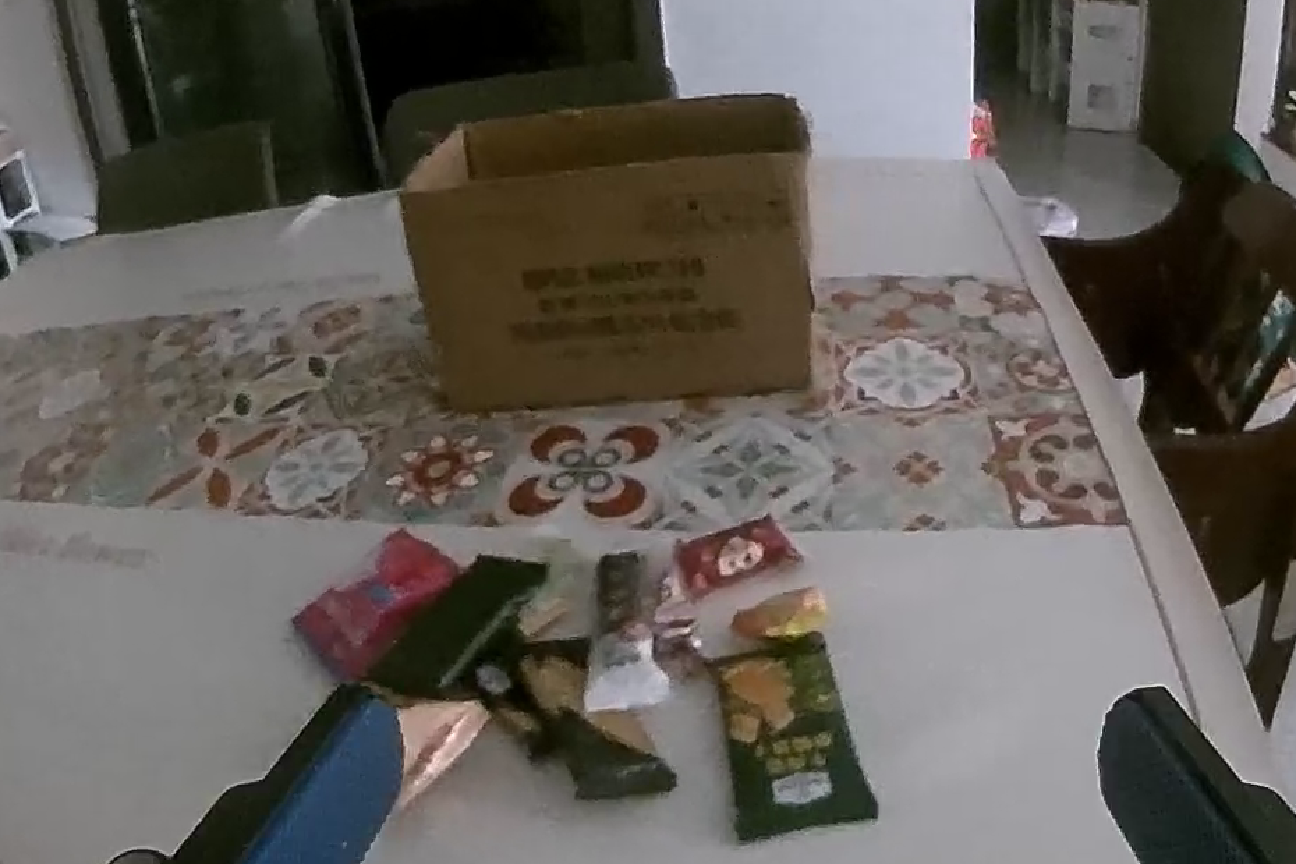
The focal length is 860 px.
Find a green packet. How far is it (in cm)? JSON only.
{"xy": [789, 733], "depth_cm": 30.7}
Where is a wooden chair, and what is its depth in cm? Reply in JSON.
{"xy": [1242, 371], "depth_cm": 63.8}
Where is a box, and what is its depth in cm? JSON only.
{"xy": [615, 252], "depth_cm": 45.3}
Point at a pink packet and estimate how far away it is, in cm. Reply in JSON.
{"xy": [378, 601], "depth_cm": 36.2}
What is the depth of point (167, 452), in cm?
51.0
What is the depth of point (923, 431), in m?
0.47
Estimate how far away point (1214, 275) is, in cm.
70.2
